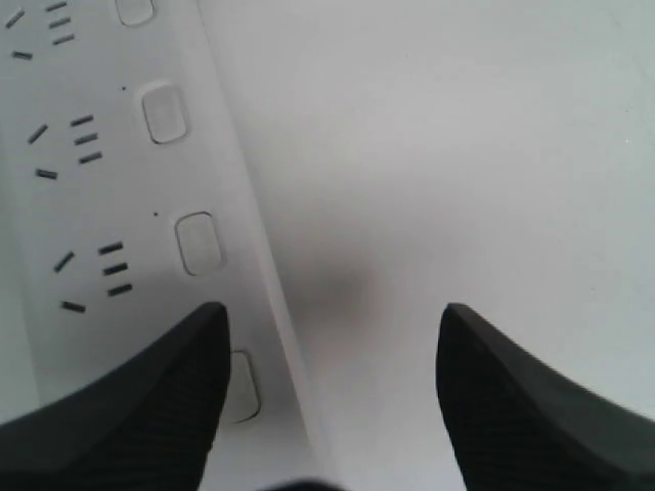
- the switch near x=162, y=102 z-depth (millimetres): 158
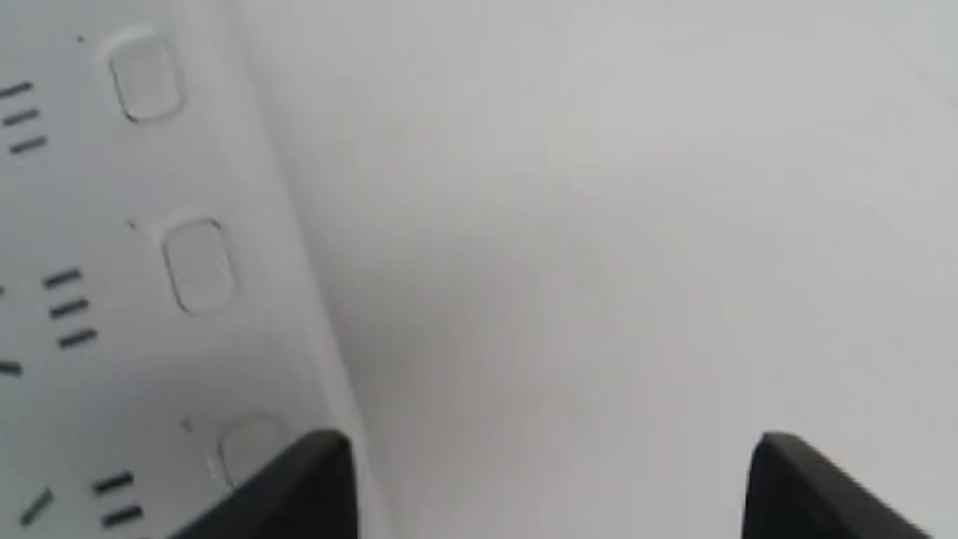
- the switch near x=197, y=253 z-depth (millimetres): 184
